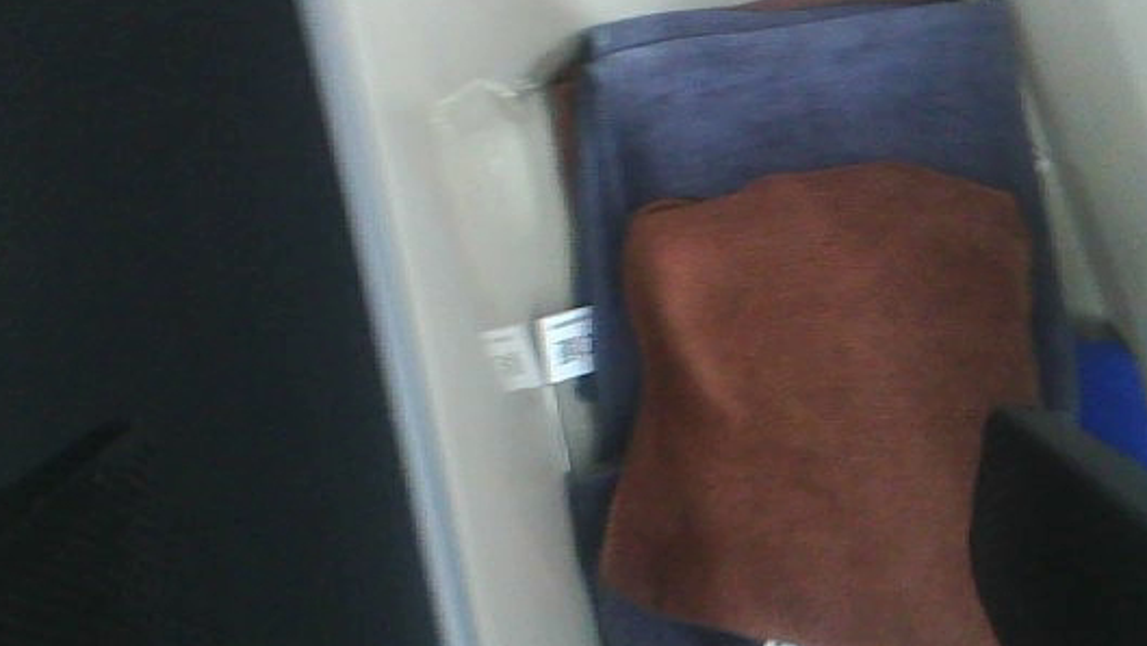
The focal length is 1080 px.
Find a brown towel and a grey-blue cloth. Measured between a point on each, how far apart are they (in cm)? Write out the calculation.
Brown towel: pixel (831, 319), depth ≈ 34.2 cm
Grey-blue cloth: pixel (783, 92), depth ≈ 42.0 cm
Difference across the image ≈ 8.0 cm
Depth difference = 42.0 - 34.2 = 7.8 cm
Total distance = √(difference across the image² + depth difference²) = √(8.0² + 7.8²) = 11.2 cm
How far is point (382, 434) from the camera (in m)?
0.435
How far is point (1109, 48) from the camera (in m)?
0.371
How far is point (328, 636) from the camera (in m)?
0.423
